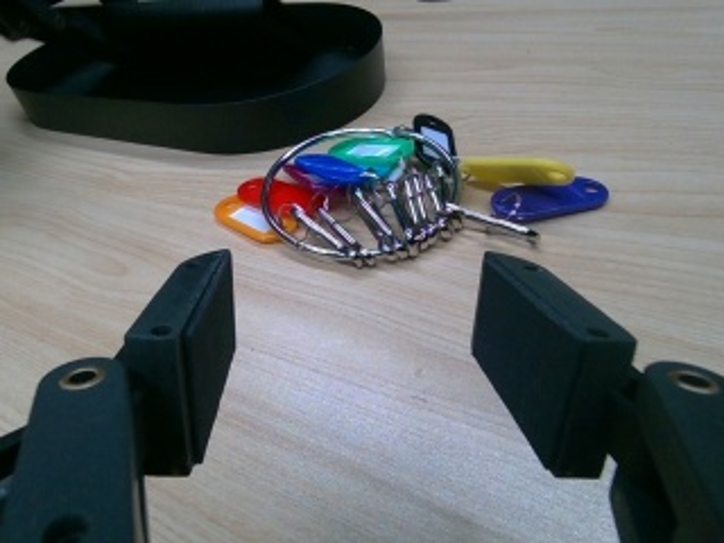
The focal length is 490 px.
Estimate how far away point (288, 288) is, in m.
0.192
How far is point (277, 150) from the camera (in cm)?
27.2
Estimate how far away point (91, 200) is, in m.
0.266
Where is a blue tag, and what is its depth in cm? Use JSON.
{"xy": [526, 204], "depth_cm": 19.6}
